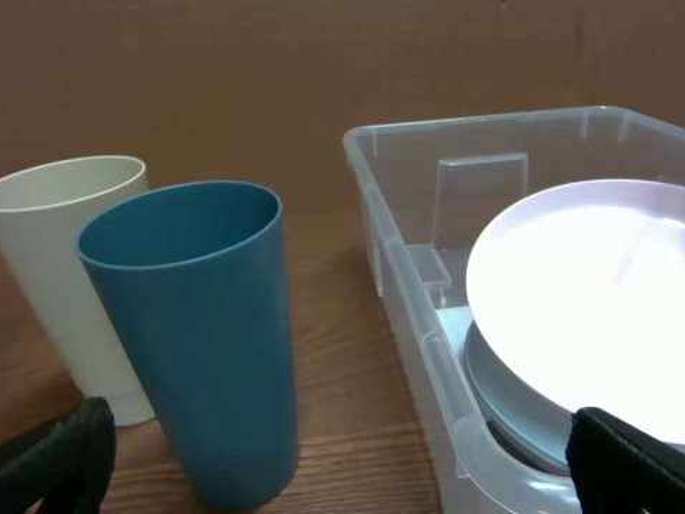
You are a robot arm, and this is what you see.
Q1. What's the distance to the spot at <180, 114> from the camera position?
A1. 55.1 centimeters.

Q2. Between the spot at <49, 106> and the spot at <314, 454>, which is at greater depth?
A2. The spot at <49, 106>.

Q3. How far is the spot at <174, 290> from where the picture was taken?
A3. 17.5 centimeters.

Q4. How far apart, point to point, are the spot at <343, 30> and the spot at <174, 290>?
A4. 45.0 centimeters.

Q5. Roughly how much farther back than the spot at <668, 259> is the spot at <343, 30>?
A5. 24.2 centimeters.

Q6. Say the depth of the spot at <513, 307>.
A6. 27.6 centimeters.

